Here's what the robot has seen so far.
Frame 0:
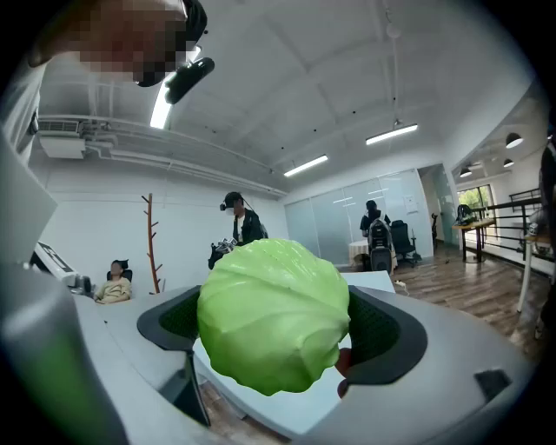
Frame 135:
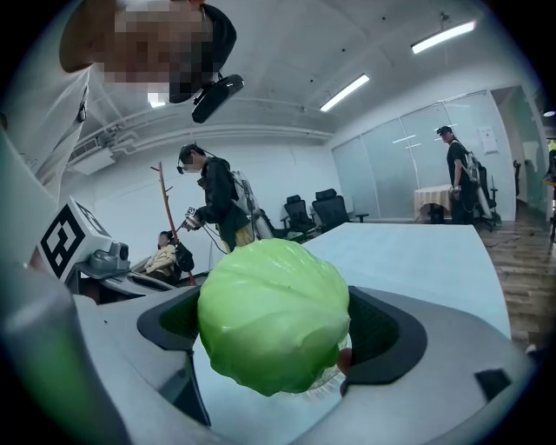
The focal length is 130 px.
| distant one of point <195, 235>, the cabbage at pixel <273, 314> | point <195, 235> |
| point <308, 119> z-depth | 3.03 metres |
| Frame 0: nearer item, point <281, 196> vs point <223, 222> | point <223, 222> |
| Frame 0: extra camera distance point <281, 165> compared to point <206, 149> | 1.42 metres |
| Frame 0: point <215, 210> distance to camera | 2.76 metres |
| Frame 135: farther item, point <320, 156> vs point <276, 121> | point <320, 156> |
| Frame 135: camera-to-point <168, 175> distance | 2.00 metres |
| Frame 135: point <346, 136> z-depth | 2.94 metres |
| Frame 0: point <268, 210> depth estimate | 4.11 metres |
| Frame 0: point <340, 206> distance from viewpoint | 3.58 metres |
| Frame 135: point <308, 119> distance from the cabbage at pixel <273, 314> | 4.25 metres |
